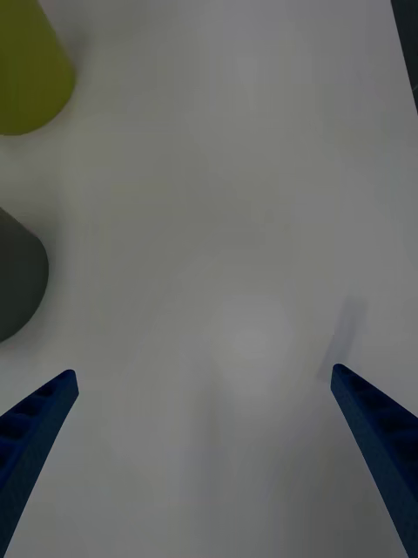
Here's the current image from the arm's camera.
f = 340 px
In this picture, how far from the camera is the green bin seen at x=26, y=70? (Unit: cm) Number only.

42.3

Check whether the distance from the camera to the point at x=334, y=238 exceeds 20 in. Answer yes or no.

no

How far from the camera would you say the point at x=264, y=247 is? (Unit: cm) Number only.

36.8

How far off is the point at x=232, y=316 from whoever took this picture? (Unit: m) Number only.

0.353

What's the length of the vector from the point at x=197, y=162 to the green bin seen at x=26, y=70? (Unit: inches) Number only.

9.6

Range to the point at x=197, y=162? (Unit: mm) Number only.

420

